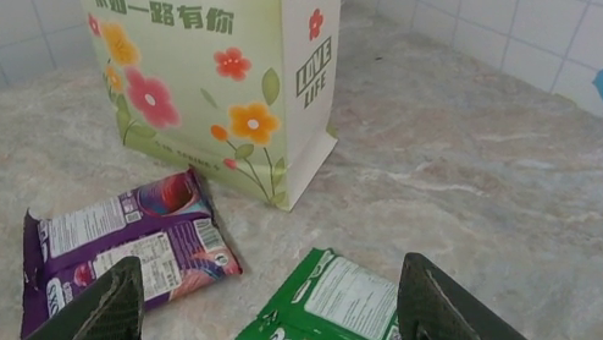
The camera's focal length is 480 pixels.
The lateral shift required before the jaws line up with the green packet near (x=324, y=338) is four centimetres right.
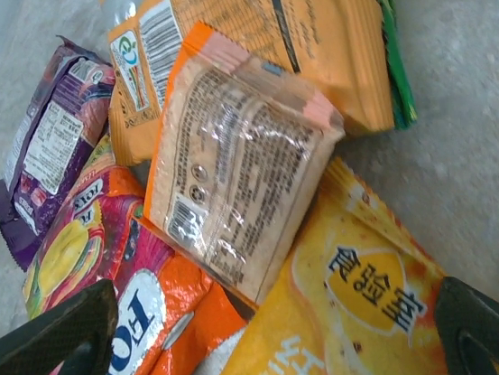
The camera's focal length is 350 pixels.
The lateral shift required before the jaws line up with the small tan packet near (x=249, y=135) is one centimetre left.
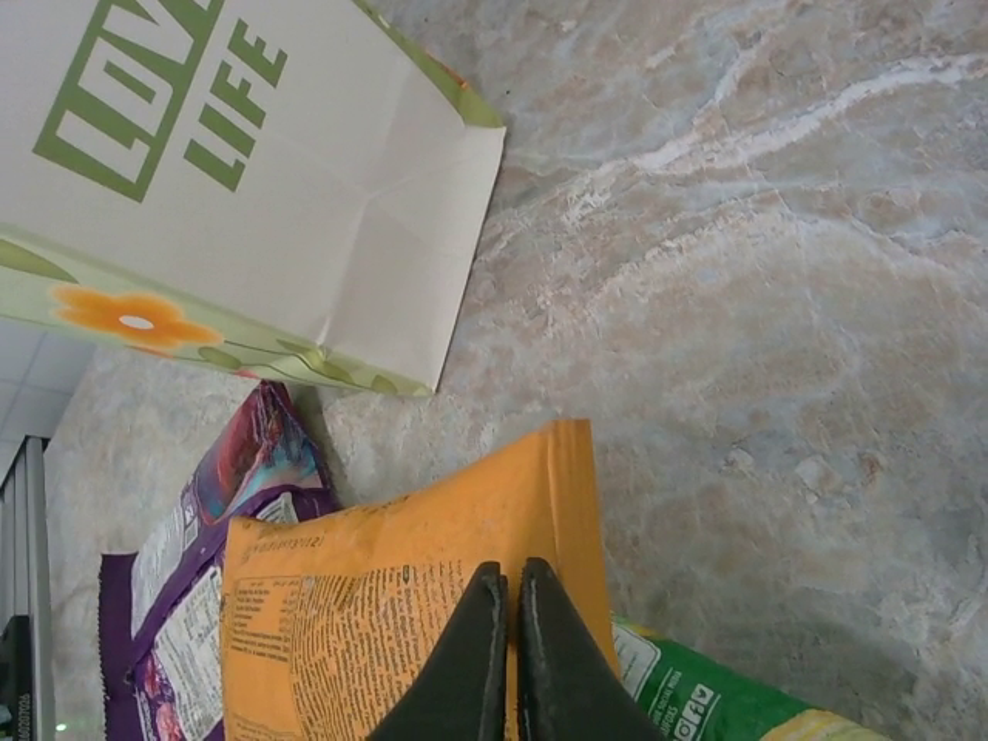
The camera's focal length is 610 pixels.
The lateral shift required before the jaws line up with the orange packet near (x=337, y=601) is four centimetres left.
